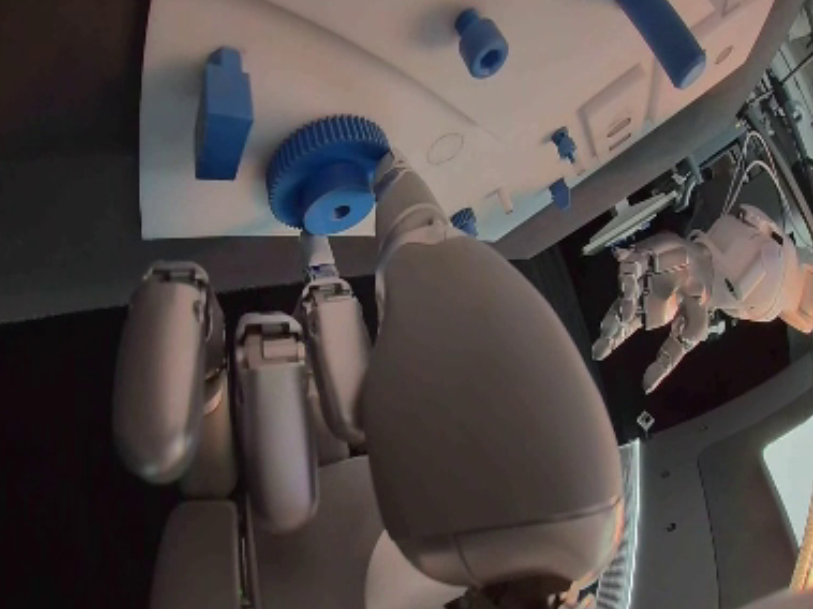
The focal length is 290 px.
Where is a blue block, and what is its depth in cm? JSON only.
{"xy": [224, 116], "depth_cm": 5.9}
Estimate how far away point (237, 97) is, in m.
0.062
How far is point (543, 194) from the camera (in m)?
0.299
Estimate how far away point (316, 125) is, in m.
0.105
